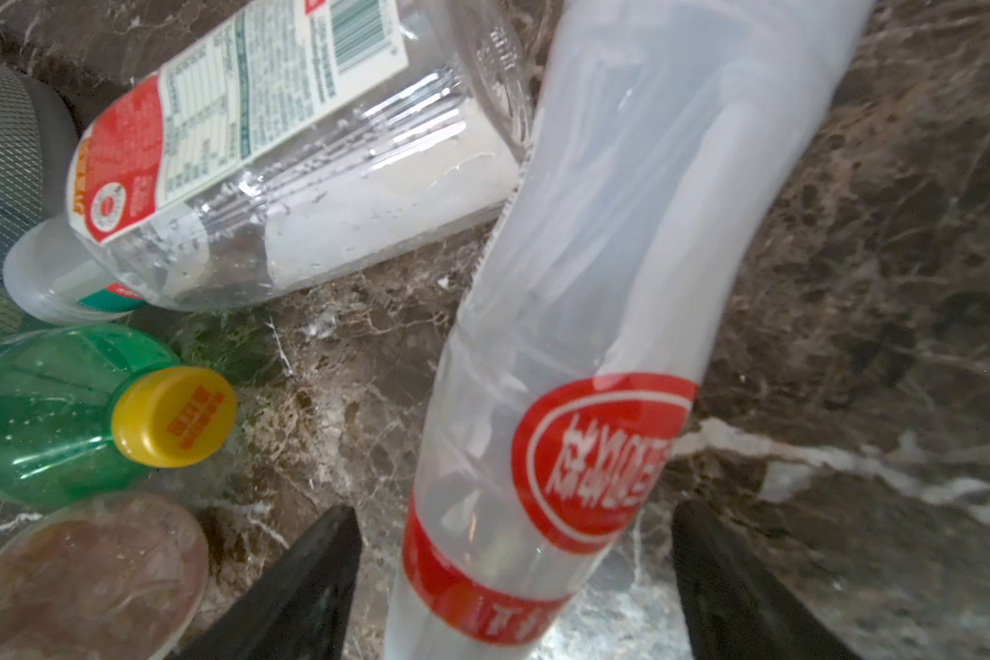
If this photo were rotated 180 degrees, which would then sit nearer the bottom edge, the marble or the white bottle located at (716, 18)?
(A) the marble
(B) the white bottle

(B) the white bottle

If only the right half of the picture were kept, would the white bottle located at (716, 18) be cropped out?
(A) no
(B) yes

(A) no

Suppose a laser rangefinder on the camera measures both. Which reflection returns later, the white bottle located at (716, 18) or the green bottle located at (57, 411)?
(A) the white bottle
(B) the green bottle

(B) the green bottle

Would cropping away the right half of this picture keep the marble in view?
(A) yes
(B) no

(B) no

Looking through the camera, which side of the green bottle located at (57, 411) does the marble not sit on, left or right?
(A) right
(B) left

(B) left

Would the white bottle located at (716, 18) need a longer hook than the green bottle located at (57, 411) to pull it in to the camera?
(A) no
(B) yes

(A) no

